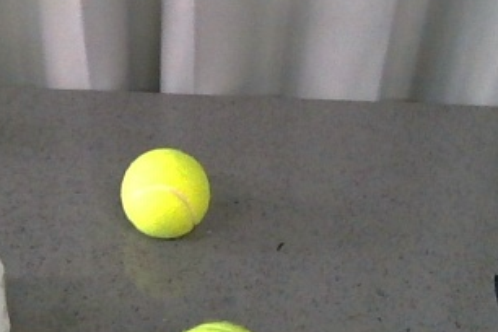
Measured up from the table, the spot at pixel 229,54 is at 5 cm.
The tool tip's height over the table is 27 cm.
